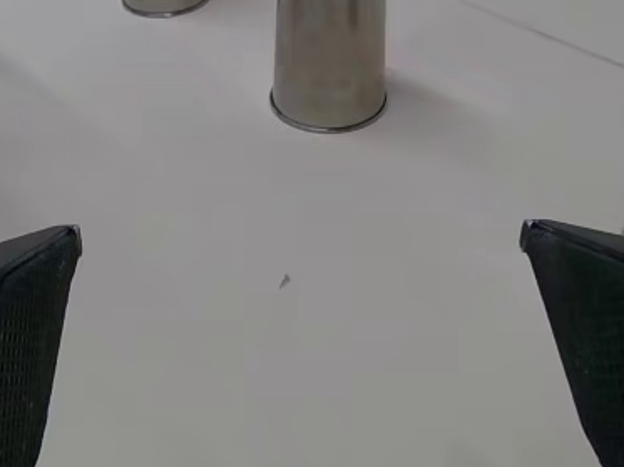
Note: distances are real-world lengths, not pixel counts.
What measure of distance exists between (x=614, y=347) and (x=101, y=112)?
27.9cm

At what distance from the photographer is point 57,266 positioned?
0.089 metres

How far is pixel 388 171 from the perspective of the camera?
287 mm

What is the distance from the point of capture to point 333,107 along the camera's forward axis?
299 millimetres

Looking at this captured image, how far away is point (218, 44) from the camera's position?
0.362 m

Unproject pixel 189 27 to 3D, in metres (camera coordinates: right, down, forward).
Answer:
(-0.072, -0.121, 0.376)

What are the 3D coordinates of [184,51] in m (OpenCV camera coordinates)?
(-0.071, -0.102, 0.357)

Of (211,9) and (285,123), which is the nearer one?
(285,123)

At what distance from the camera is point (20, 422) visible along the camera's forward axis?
74mm

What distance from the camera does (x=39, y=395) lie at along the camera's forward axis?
8.0cm

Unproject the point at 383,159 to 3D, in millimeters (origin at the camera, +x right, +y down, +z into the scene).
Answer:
(31, -32, 292)

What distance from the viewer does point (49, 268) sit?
0.280 ft

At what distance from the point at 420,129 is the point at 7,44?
0.240 meters

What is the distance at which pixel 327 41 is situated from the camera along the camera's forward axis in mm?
278

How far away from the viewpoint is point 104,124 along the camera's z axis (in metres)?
0.307

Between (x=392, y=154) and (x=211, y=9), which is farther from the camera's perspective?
(x=211, y=9)

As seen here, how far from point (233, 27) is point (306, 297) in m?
0.204

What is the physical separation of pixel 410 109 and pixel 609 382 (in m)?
0.245

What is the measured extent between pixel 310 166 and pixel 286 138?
2.2 centimetres
